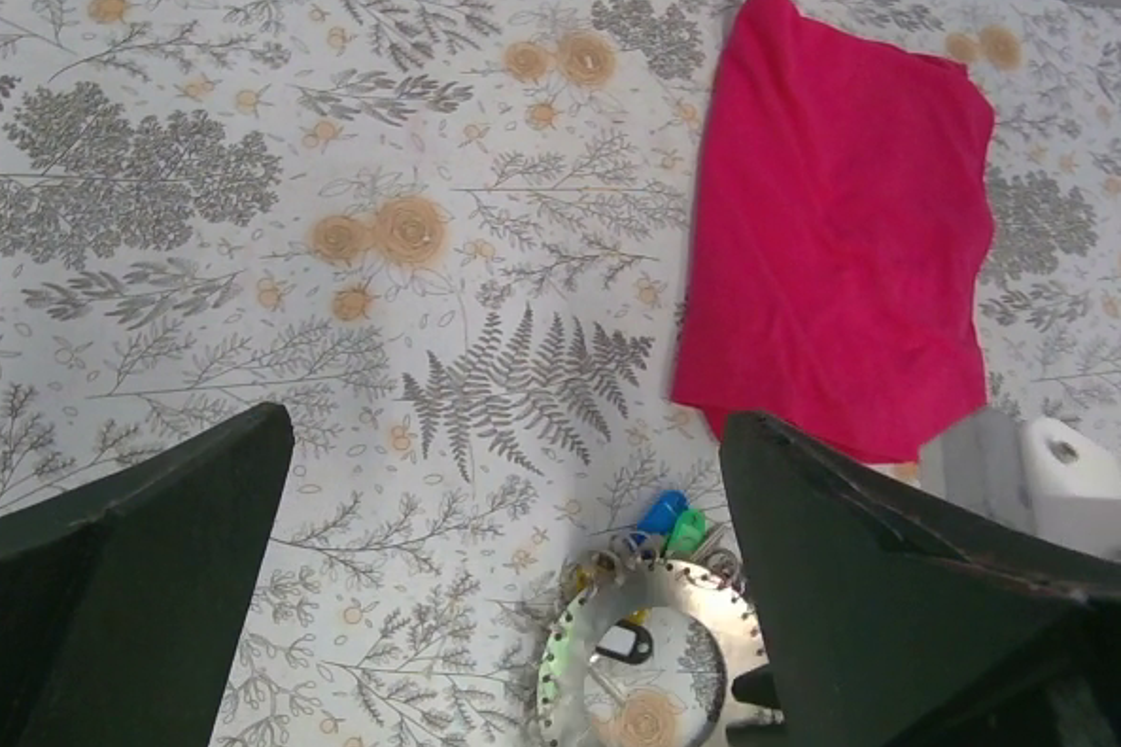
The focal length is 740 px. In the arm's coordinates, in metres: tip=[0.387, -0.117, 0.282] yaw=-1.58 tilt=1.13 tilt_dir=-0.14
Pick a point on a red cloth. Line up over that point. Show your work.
Red cloth: at (842, 239)
Going straight down, the gripper lands at: (382, 477)
Error right in the picture ≈ 0.293 m
Error up in the picture ≈ 0.157 m
Picture right, in the arm's axes = (cos(yaw), sin(yaw)) = (cos(-1.58), sin(-1.58)) = (-0.009, -1.000)
Picture up, in the arm's axes = (-sin(yaw), cos(yaw)) = (1.000, -0.009)
Move = error right · picture right + error up · picture up = 0.293 · (-0.009, -1.000) + 0.157 · (1.000, -0.009) = (0.154, -0.294) m
New position = tip + move = (0.387, -0.117) + (0.154, -0.294) = (0.541, -0.411) m
Length of the move = √(0.154² + (-0.294)²) = 0.332 m
Already lined up (within 0.02 m)? 0.332 ≥ 0.02, so no
